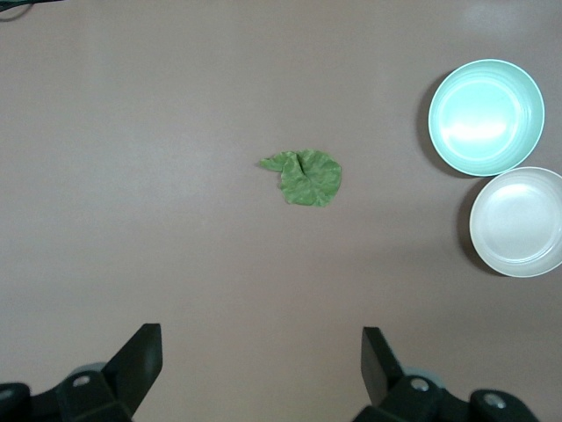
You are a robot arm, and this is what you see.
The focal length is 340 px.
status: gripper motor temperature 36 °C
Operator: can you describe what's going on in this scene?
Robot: a green leaf lies near the middle of a plain greyish-beige surface, with a mint-green round dish and a white one close together on the right. two black robot gripper parts poke in from the bottom, and a bit of something dark shows in the top left corner.
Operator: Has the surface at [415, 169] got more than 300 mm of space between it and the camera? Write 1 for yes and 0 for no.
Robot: 1
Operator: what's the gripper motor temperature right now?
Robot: 36 °C
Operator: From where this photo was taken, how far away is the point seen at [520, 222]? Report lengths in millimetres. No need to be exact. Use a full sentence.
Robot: The estimated depth of the point seen at [520, 222] from the camera is 617 mm.
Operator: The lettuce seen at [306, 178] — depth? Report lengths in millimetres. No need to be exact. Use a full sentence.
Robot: From the lens, the lettuce seen at [306, 178] is about 625 mm away.
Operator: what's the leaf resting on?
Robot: the plain tabletop
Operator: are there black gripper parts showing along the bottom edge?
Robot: yes, there are
